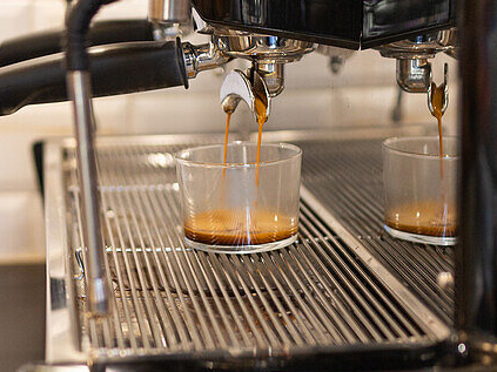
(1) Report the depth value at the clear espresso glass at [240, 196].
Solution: The camera is 111.8 centimetres from the clear espresso glass at [240, 196].
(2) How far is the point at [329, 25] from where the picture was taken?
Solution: That's 110.6 centimetres.
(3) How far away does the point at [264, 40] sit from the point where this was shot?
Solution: 110.7 centimetres or so.
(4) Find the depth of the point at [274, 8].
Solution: Estimated at 107.9 centimetres.
